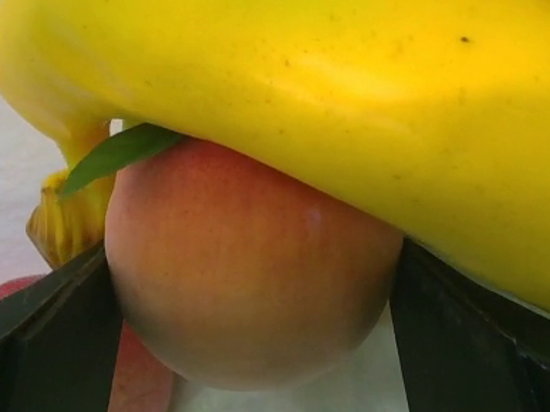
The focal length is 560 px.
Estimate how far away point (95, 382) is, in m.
0.118
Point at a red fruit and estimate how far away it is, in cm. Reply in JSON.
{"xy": [250, 277], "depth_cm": 10.8}
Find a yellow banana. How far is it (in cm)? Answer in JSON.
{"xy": [410, 81], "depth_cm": 6.8}
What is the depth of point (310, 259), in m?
0.109
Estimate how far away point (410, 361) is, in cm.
12.9
